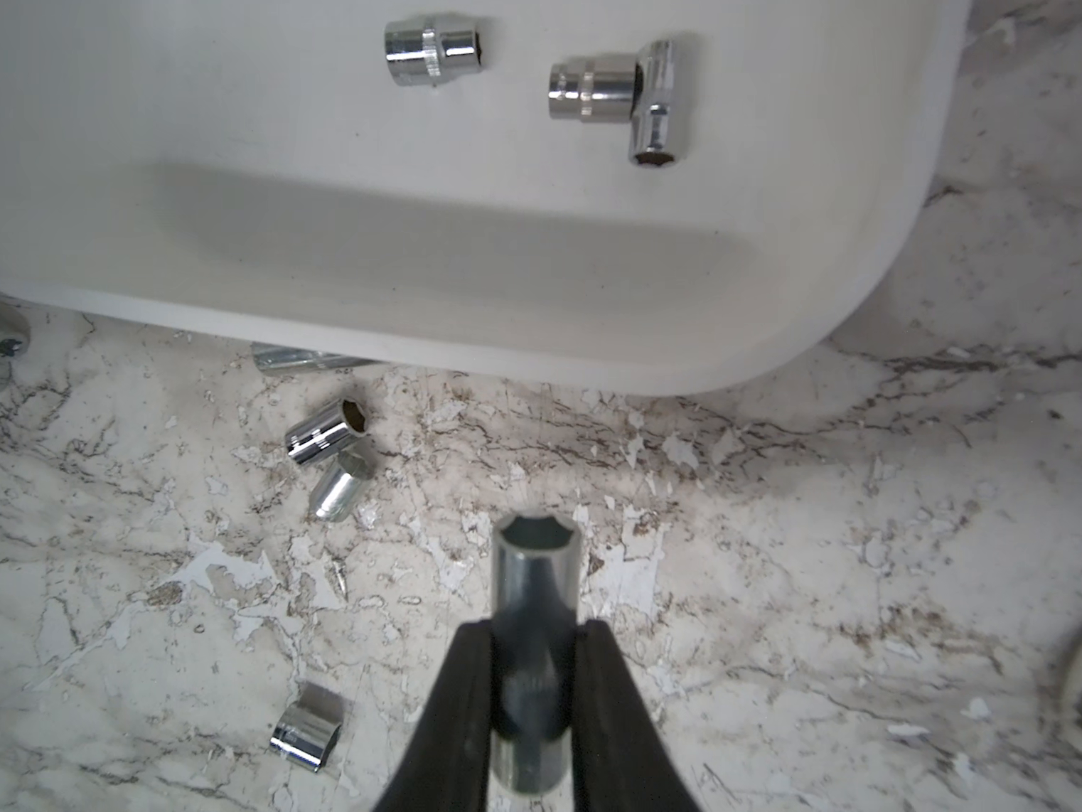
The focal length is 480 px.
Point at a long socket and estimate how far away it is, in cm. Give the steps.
Position in the image: (538, 547)
Endpoints: (493, 654), (573, 655)
Size in pixels = √((573 - 493)² + (655 - 654)²) = 80 px
Physical size ≈ 1.3 cm
Depth = focal length × physical size / size in pixels = 480 × 1.3 / 80 = 7.8 cm
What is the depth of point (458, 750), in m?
0.063
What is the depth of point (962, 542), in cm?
15.1
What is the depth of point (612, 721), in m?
0.067
